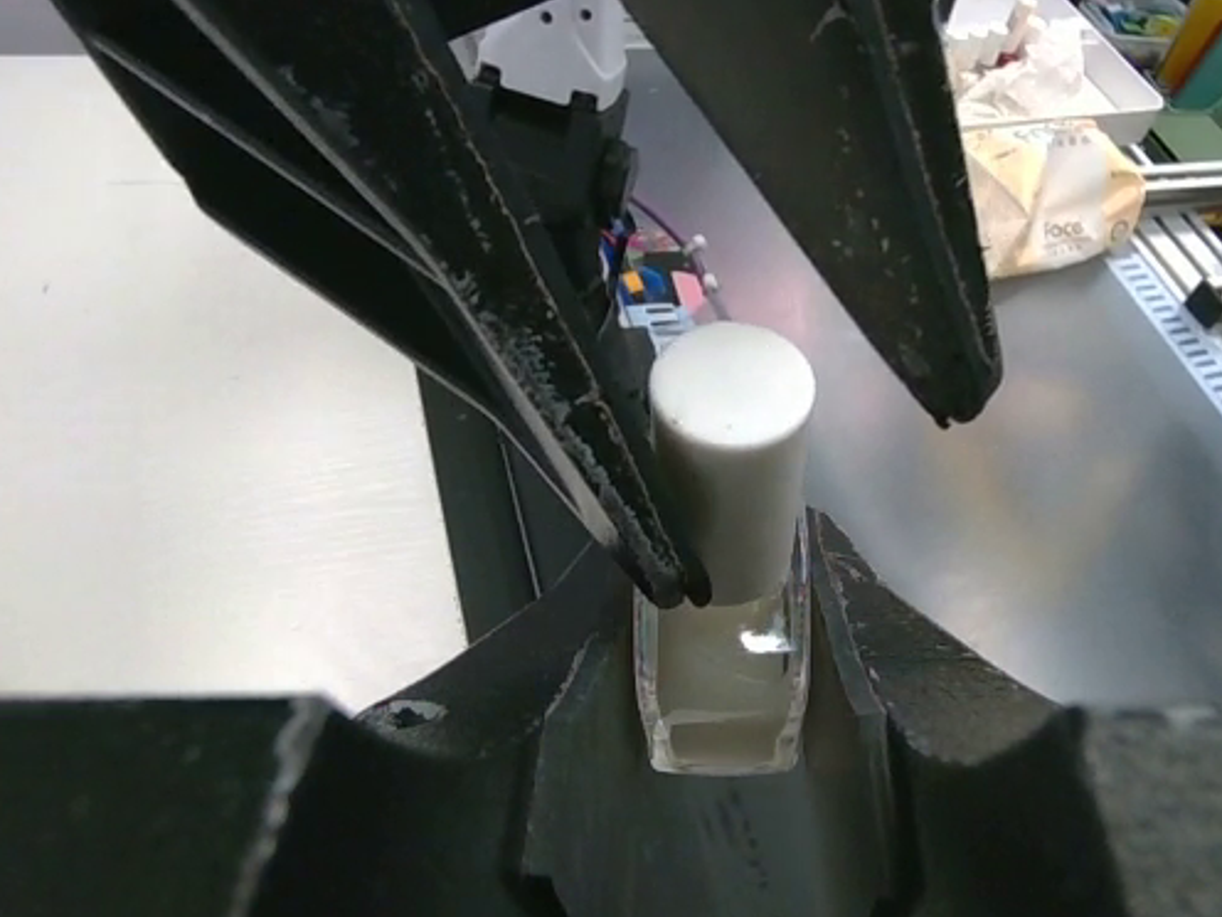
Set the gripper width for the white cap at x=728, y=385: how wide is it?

My estimate is 1.4 cm.

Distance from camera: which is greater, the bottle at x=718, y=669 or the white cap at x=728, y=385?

I think the bottle.

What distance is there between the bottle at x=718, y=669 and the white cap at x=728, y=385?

Roughly 3.9 cm in a straight line.

